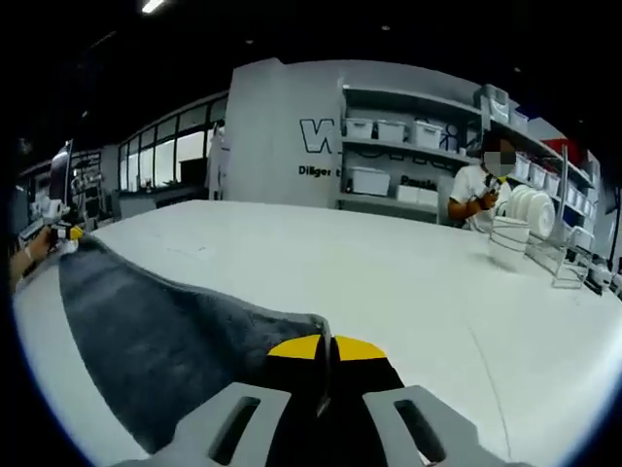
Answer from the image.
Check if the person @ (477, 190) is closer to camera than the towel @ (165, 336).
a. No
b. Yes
a
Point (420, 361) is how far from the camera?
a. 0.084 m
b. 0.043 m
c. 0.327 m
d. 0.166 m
d
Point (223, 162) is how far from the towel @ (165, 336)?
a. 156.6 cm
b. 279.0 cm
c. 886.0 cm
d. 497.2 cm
b
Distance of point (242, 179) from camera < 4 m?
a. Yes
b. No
a
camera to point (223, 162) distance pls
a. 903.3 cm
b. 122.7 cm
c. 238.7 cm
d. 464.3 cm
c
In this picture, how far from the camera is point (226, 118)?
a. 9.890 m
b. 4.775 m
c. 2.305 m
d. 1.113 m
c
